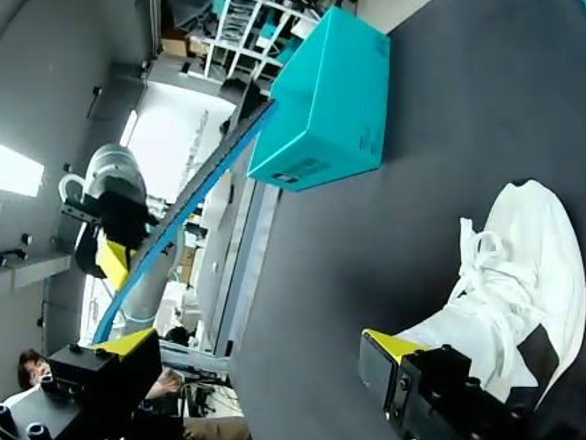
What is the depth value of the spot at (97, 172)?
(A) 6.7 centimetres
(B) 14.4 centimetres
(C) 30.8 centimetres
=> C
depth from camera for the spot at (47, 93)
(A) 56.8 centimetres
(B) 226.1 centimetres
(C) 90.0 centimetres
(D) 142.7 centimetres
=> B
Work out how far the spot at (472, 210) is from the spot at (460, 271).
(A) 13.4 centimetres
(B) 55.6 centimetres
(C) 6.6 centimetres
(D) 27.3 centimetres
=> A
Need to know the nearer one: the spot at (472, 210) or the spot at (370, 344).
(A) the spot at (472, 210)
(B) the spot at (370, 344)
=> B
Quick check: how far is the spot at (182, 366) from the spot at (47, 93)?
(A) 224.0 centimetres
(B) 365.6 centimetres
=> B
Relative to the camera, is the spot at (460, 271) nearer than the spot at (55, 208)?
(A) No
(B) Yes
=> B
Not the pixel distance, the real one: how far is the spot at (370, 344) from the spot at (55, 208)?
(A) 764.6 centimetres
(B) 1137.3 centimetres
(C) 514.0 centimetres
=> C
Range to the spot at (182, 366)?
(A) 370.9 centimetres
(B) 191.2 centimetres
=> B
